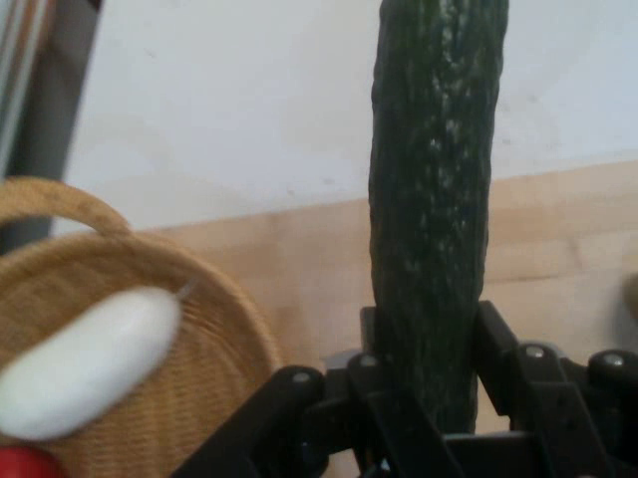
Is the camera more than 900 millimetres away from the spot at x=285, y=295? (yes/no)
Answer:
no
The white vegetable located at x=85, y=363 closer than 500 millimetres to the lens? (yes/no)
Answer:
yes
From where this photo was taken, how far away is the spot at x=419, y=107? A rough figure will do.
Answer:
148 millimetres
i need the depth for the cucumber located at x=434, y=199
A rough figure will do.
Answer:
152 millimetres
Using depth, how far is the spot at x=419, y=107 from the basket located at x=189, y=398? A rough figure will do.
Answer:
301 millimetres
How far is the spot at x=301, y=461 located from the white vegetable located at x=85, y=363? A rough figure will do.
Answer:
265 millimetres
